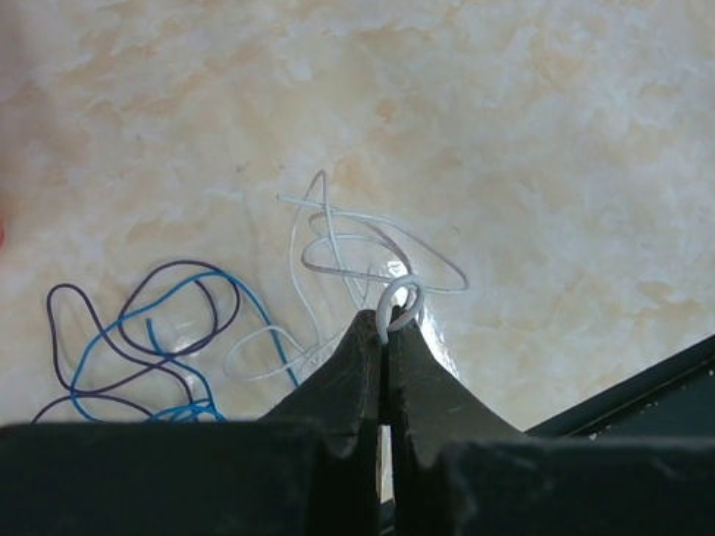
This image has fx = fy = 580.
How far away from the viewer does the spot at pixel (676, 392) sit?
about 36.0 cm

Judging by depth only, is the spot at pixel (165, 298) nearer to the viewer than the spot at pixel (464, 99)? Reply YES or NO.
YES

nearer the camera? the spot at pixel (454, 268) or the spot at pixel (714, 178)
the spot at pixel (454, 268)

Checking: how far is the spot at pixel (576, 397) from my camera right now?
about 34.5 cm

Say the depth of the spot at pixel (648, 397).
about 35.6 cm

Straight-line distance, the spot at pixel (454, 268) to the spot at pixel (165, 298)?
about 16.2 cm

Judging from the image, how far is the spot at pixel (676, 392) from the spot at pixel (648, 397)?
about 2.1 cm

